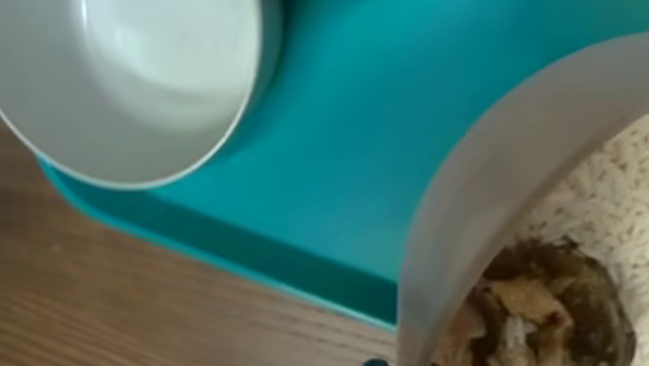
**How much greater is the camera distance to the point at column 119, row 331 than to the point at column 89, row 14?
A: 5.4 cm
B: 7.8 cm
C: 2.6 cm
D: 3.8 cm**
A

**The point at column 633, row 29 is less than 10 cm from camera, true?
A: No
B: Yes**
A

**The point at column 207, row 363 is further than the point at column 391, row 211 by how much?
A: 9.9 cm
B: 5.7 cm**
B

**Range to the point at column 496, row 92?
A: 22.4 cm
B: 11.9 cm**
A

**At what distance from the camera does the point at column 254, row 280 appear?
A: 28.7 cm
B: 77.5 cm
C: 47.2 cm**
A

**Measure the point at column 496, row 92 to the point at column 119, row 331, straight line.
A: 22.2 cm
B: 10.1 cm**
A

